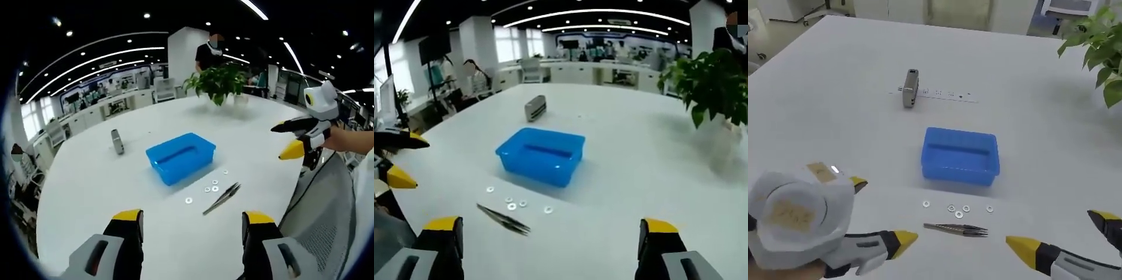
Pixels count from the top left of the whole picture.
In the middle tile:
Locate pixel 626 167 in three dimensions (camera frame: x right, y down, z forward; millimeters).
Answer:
(147, 62, 334)

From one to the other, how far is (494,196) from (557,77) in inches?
108.49

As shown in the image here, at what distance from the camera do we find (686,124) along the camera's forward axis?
0.512 meters

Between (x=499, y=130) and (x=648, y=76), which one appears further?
(x=648, y=76)

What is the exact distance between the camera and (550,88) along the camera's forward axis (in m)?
0.983

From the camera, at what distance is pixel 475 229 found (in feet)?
0.688

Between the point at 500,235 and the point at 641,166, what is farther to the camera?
the point at 641,166

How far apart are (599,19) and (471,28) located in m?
4.232

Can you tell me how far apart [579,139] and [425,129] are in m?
2.795

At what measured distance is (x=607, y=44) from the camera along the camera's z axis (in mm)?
4662

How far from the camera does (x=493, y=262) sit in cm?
16.4

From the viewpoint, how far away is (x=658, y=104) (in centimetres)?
69.7

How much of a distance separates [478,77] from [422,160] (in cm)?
200.6

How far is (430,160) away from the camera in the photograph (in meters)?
0.381

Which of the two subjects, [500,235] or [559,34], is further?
[559,34]

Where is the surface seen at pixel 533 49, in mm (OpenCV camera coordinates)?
(-1029, -3614, 5499)

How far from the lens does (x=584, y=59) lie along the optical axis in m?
5.051
